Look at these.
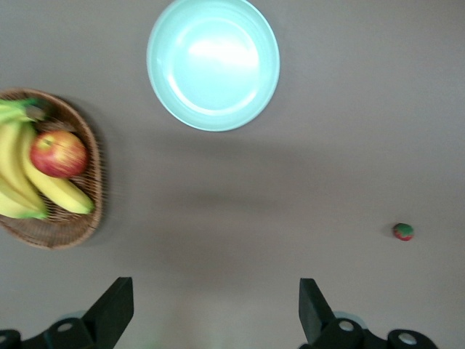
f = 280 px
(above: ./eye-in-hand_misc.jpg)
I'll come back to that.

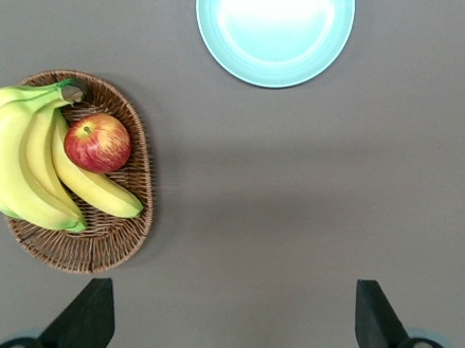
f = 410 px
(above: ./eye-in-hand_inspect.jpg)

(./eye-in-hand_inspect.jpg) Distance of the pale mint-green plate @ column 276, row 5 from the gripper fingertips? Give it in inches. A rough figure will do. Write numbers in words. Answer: Seventeen inches.
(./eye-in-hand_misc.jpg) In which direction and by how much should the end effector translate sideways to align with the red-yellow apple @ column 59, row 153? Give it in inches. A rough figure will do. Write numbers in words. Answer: Ten inches left.
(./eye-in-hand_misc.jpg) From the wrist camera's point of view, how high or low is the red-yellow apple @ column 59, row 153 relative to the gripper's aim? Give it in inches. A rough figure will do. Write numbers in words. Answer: Three inches up.
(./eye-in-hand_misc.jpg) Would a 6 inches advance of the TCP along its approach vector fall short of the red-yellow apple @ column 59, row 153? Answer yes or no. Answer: Yes.
